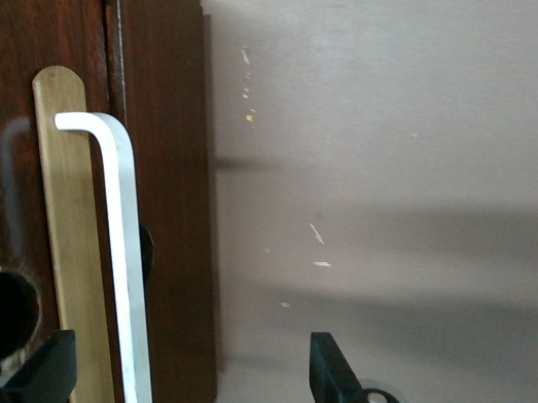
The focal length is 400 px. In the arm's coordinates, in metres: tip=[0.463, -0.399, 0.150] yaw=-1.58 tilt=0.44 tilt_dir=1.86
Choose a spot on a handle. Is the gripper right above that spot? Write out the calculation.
Handle: at (111, 135)
Spot straight below the gripper: (290, 230)
Error right in the image ≈ -0.038 m
Error up in the image ≈ 0.084 m
Image right, in the arm's axes = (cos(yaw), sin(yaw)) = (cos(-1.58), sin(-1.58)) = (-0.009, -1.000)
Image up, in the arm's axes = (-sin(yaw), cos(yaw)) = (1.000, -0.009)
Move = error right × image right + error up × image up = -0.038 × (-0.009, -1.000) + 0.084 × (1.000, -0.009) = (0.084, 0.037) m
New position = tip + move = (0.463, -0.399) + (0.084, 0.037) = (0.547, -0.362) m
Length of the move = √(0.084² + 0.037²) = 0.092 m
Lined up (within 0.02 m)? 0.092 ≥ 0.02, so no
